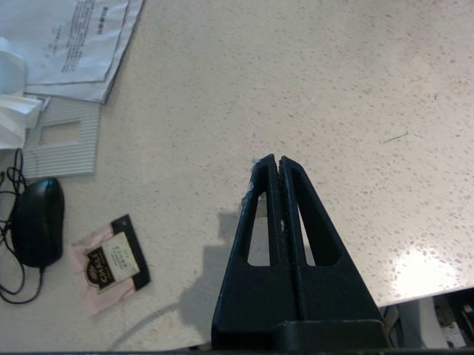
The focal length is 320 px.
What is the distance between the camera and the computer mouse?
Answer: about 412 mm
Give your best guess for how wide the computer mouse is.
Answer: about 66 mm
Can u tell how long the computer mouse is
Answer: about 113 mm
